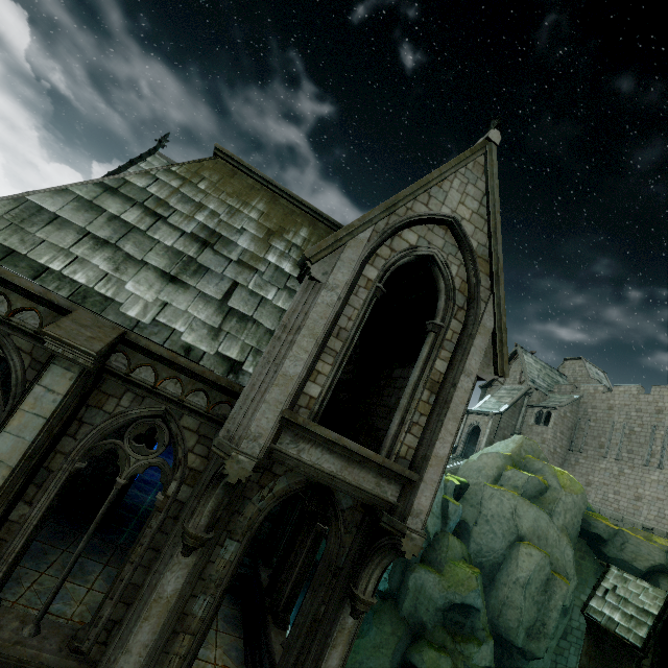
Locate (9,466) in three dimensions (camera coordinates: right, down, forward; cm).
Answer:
(-537, 219, 553)

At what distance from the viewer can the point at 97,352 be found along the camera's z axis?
5684 mm

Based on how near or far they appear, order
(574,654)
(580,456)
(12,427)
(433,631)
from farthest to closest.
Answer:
(580,456) > (574,654) > (433,631) > (12,427)

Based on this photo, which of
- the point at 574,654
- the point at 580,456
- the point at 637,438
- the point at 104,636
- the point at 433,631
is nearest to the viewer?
the point at 104,636

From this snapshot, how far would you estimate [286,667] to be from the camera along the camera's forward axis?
7000mm

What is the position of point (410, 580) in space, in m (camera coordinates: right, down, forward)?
(4.73, 15.22, 20.59)

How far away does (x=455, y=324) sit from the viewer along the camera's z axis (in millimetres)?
7945

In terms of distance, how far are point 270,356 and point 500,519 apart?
2387 centimetres

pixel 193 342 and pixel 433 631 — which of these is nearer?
pixel 193 342

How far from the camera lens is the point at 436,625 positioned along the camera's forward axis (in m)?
19.5

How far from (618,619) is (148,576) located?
9.37m

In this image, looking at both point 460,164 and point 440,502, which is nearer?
point 460,164

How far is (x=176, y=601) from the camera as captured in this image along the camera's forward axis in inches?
246

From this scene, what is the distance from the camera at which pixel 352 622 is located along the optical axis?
23.1ft

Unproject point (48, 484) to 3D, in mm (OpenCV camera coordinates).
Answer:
(-5208, 2752, 6094)

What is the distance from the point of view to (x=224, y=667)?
27.7ft

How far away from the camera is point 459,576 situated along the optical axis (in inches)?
796

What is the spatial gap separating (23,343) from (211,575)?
5791 mm

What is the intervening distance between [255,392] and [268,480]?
2.29 m

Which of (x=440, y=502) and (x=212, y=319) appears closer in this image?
(x=212, y=319)

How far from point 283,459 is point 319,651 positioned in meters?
4.24

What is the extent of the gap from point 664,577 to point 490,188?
28565 millimetres

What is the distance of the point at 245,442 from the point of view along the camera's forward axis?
6.00m
